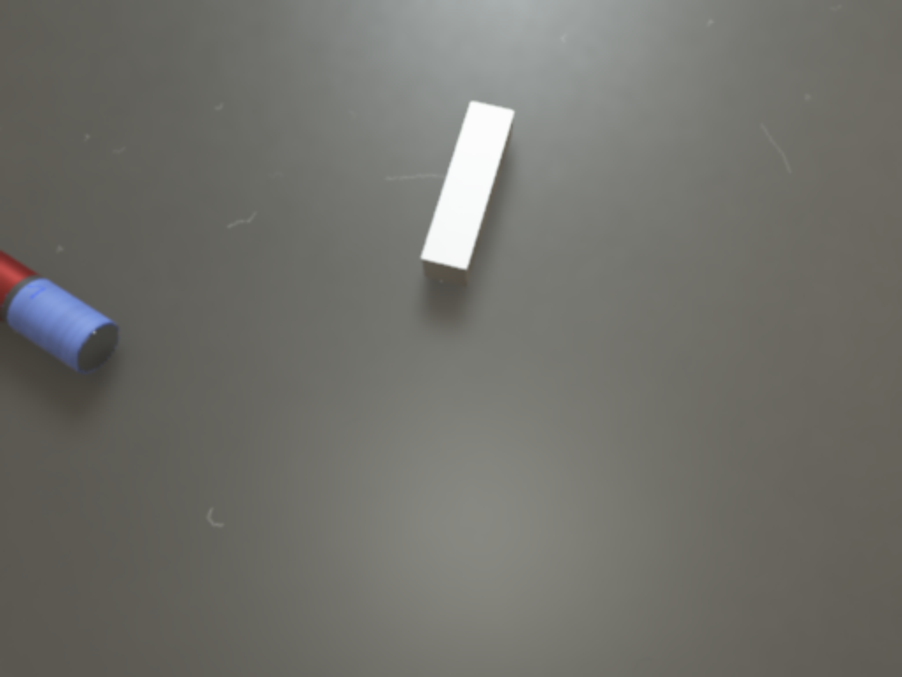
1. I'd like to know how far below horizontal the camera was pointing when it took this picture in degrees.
70
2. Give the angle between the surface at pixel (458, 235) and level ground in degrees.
0
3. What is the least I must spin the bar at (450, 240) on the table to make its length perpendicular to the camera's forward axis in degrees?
74
